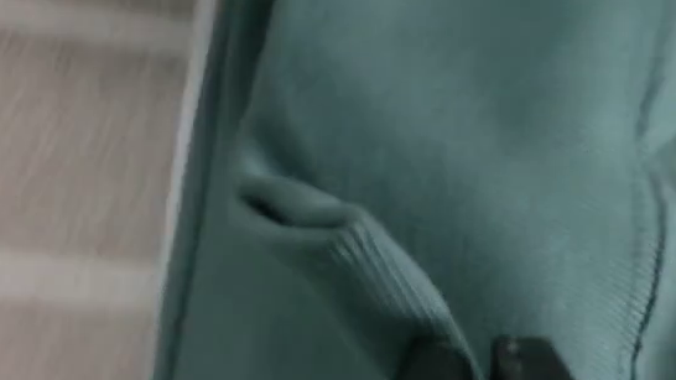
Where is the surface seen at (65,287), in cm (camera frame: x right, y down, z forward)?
(-3.9, 1.4, 16.8)

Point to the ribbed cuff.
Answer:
[359, 258]

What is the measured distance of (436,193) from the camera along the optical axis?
169 millimetres

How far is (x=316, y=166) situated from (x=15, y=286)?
0.046 meters

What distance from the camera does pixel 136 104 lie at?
0.550 feet

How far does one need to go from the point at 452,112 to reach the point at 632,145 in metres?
0.032

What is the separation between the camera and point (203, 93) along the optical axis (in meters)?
0.169

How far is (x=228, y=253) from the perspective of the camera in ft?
0.551

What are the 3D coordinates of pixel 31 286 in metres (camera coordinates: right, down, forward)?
(-0.044, 0.014, 0.167)

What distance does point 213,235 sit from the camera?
168 millimetres

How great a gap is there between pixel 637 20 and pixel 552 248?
0.040 metres

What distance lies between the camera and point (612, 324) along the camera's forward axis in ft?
0.590

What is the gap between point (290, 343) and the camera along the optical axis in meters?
0.167

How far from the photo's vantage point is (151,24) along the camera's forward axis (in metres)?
0.167
